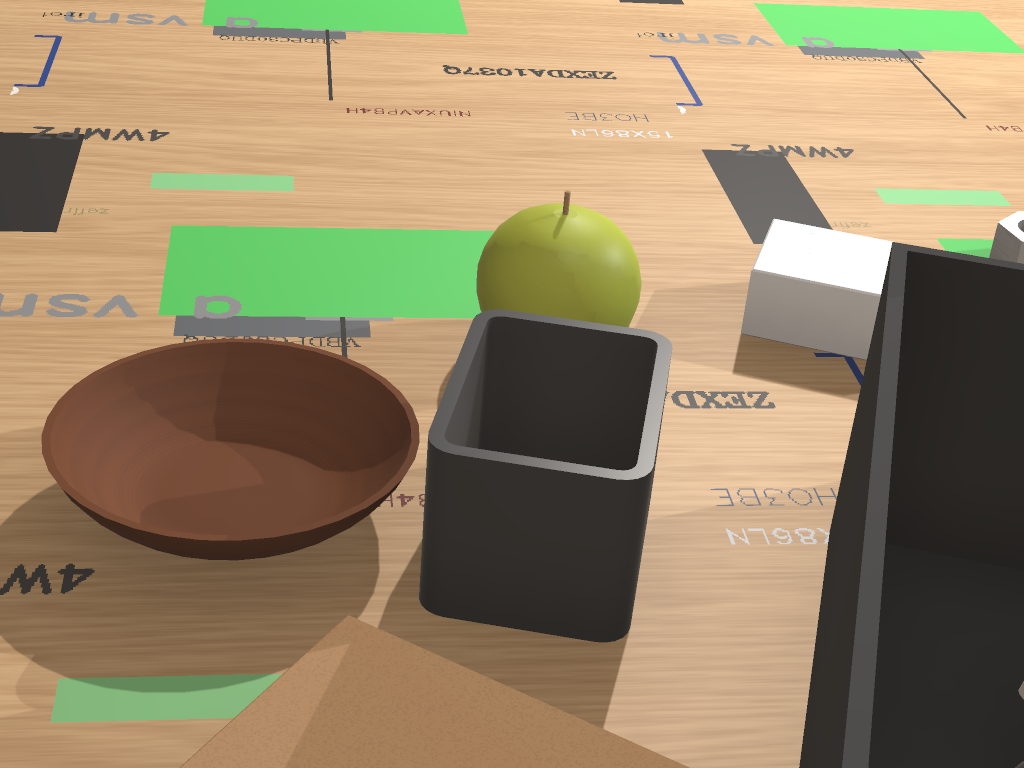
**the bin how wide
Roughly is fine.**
To grasp the bin, the gripper must open about 7 centimeters.

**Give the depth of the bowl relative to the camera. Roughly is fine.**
Relative to the camera, the bowl sits at a depth of 61 centimeters.

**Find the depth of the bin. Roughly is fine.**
In camera coordinates, the bin has a depth of 51 centimeters.

